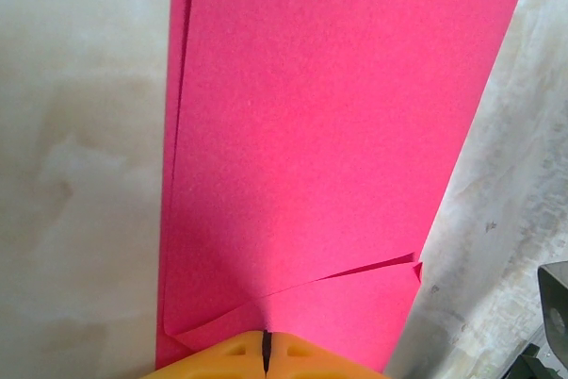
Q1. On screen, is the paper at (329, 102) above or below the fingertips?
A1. Above.

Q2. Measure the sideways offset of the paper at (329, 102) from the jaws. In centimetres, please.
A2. Right by 1.3cm.

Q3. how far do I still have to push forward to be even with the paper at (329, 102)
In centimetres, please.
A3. 1.3cm.

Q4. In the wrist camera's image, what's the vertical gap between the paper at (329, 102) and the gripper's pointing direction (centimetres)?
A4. Up by 5.9cm.

